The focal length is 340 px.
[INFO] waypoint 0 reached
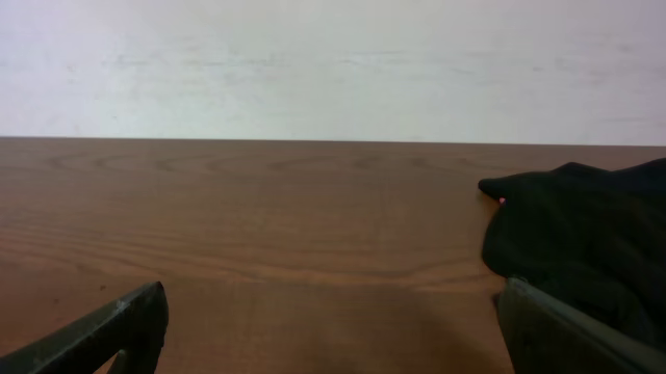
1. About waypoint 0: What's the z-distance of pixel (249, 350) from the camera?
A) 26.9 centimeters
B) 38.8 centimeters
A
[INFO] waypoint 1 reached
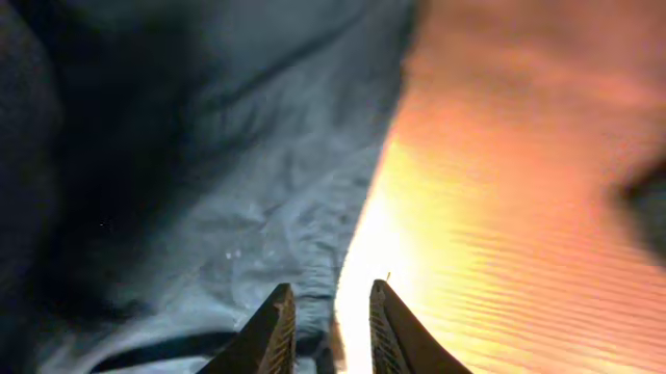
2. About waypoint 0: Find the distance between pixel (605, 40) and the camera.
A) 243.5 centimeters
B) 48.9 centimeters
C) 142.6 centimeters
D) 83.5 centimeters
B
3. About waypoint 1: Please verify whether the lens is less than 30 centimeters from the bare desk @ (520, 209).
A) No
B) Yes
B
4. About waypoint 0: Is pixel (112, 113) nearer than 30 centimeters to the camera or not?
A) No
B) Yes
A
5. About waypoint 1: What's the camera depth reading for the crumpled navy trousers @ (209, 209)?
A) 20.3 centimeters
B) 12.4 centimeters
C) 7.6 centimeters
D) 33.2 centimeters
A
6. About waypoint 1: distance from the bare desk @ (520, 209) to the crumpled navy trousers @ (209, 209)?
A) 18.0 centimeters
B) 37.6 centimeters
A
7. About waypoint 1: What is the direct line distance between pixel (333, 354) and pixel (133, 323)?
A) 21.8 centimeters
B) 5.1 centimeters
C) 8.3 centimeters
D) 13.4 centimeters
D
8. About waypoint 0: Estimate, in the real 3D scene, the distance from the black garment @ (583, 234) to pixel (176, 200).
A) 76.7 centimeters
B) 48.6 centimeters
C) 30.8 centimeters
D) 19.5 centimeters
B
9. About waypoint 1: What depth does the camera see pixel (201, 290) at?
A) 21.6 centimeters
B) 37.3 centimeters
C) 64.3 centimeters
A
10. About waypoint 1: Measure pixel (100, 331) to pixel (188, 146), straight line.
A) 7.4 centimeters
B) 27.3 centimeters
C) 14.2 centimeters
C
